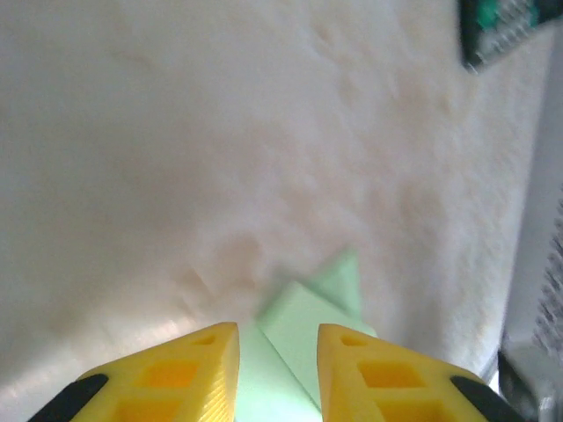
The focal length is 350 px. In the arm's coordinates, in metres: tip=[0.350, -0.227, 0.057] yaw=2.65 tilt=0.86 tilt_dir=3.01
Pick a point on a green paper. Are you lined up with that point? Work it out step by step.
Green paper: at (290, 323)
Going straight down, the gripper lands at: (191, 296)
Gap right in the image ≈ 0.048 m
Gap up in the image ≈ -0.026 m
Image right, in the arm's axes = (cos(yaw), sin(yaw)) = (cos(2.65), sin(2.65)) = (-0.882, 0.472)
Image up, in the arm's axes = (-sin(yaw), cos(yaw)) = (-0.472, -0.882)
Move = gap right × image right + gap up × image up = 0.048 × (-0.882, 0.472) + (-0.026) × (-0.472, -0.882) = (-0.030, 0.046) m
Goal = tip + move = (0.350, -0.227) + (-0.030, 0.046) = (0.320, -0.181) m
Length of the move = √((-0.030)² + 0.046²) = 0.055 m
Lined up (within 0.02 m)? 0.055 ≥ 0.02, so no
